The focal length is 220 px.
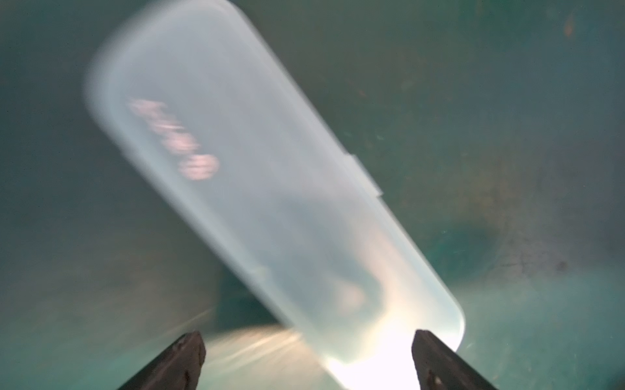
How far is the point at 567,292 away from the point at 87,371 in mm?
287

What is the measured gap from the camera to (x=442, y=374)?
7.0 cm

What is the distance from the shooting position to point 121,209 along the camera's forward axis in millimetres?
103

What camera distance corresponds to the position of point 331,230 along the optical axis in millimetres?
120

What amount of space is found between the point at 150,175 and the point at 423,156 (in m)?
0.141

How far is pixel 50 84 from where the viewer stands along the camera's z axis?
0.095 meters

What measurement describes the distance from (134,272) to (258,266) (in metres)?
0.059

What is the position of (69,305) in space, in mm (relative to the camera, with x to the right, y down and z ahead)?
(-114, 44, 104)

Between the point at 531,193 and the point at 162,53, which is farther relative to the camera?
the point at 531,193

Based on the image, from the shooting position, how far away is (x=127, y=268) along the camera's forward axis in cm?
10.6

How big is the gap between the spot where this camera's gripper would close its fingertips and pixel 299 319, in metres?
0.028

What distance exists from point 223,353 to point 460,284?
142 millimetres

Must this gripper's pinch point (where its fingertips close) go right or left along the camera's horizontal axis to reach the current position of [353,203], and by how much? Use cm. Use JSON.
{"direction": "right", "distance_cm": 2.4}

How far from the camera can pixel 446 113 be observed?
123 millimetres

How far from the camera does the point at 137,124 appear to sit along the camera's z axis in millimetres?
100

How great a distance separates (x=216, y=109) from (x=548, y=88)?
190mm

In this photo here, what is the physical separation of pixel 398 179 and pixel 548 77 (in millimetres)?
109

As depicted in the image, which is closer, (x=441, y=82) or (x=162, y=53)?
(x=162, y=53)

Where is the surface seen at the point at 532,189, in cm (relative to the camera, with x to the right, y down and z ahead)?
(13.8, -1.0, 13.5)

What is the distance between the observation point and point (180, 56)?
0.101 m

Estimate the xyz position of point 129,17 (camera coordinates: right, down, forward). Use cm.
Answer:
(-8.0, -7.9, 9.7)

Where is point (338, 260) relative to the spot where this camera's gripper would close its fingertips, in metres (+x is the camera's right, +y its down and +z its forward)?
(0.016, -0.022, 0.027)

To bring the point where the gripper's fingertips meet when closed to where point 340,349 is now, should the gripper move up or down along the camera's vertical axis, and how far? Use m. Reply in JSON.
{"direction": "down", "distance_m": 0.028}

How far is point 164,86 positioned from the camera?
10.0 centimetres

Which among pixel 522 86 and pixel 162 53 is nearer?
pixel 162 53
